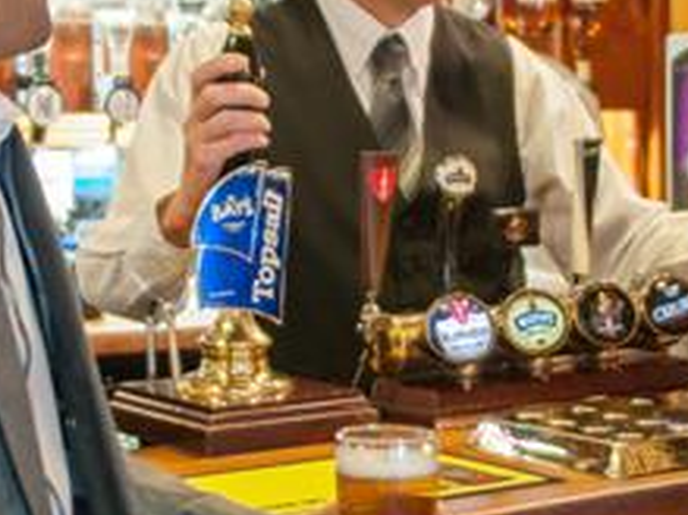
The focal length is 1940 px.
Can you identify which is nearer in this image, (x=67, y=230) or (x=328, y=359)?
(x=328, y=359)

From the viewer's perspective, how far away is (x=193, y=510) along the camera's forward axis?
5.06ft

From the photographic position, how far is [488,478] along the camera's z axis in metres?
2.01

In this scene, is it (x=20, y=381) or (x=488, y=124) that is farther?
(x=488, y=124)

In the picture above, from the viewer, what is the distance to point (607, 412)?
2.34 meters

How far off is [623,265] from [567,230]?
171 mm

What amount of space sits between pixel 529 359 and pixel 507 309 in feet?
0.26

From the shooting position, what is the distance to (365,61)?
2.97 metres

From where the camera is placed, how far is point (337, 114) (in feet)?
9.59

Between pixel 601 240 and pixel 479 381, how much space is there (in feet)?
2.17

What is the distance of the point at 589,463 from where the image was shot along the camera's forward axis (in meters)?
2.07

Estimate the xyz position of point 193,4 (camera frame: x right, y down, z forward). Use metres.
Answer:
(-0.36, -0.60, 4.59)

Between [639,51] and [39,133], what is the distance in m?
2.01

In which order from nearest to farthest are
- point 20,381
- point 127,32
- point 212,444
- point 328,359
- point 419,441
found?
point 20,381, point 419,441, point 212,444, point 328,359, point 127,32

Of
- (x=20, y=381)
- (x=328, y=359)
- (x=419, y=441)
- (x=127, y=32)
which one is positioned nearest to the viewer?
(x=20, y=381)

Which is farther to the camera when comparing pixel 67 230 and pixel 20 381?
pixel 67 230

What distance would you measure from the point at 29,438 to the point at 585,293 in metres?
1.43

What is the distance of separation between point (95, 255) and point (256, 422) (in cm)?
52

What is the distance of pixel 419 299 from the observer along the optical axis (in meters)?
2.75

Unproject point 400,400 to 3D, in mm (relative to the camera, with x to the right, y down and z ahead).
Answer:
(70, 177, 2395)

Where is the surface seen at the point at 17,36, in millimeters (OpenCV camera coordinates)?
(-223, -152, 1332)

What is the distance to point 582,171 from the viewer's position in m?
3.06

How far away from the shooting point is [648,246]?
114 inches
